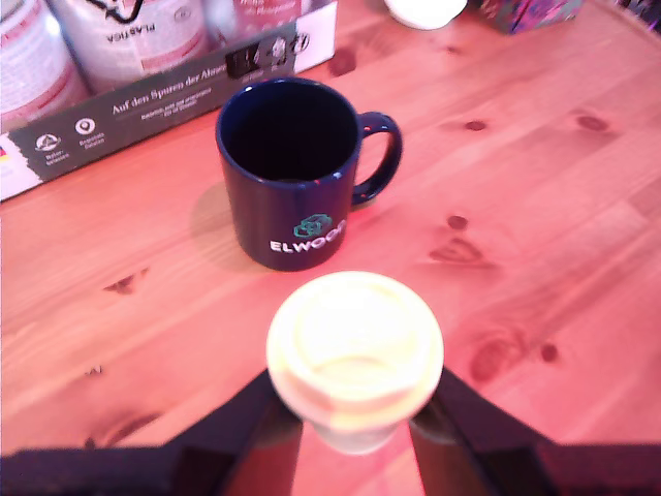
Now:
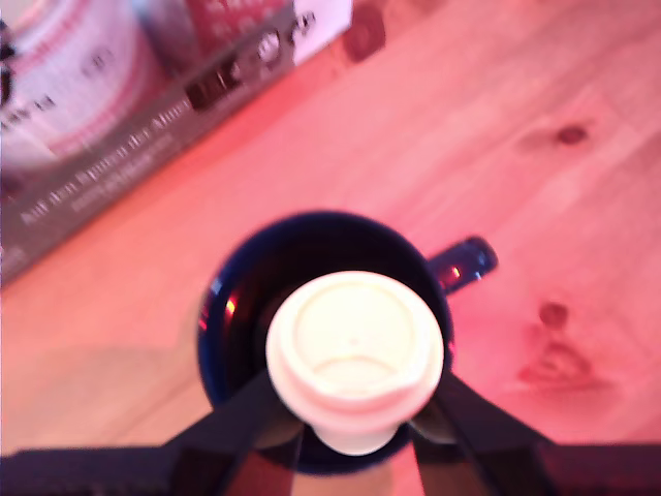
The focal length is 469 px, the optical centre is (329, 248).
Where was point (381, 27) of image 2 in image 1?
[353, 61]
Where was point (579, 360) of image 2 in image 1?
[474, 250]
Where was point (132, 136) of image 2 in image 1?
[189, 78]
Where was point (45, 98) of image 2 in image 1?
[152, 26]
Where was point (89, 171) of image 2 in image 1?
[159, 92]
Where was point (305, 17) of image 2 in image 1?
[303, 36]
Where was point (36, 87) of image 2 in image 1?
[149, 16]
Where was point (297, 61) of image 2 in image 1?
[296, 68]
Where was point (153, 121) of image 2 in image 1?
[203, 72]
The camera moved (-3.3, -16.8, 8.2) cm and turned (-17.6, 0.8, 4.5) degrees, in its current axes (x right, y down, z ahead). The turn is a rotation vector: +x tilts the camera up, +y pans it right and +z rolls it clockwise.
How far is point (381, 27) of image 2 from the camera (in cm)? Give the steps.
In image 1: (353, 61)
Lens distortion: small
With the camera's turn undone = (353, 61) rotated by (17.6, -0.8, -4.5) degrees = (326, -138)
Shift in y = -138 − 27 = -165 px
Pixels from centre = -138 − 248 = -386 px
Depth = (focal length × move down − pixels from centre × move ahead) ÷ shift = (469 × (-16.8) − (-386) × 8.2) ÷ (-165) = (-7879.2 − (-3165.2)) ÷ (-165) = -4714 ÷ (-165) = 28.6 cm
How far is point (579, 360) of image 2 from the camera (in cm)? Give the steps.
In image 1: (474, 250)
Lens distortion: small
With the camera's turn undone = (474, 250) rotated by (17.6, -0.8, -4.5) degrees = (468, 90)
Shift in y = 90 − 360 = -270 px
Pixels from centre = 90 − 248 = -158 px
Depth = (focal length × move down − pixels from centre × move ahead) ÷ shift = (469 × (-16.8) − (-158) × 8.2) ÷ (-270) = (-7879.2 − (-1295.6)) ÷ (-270) = -6583.6 ÷ (-270) = 24.4 cm
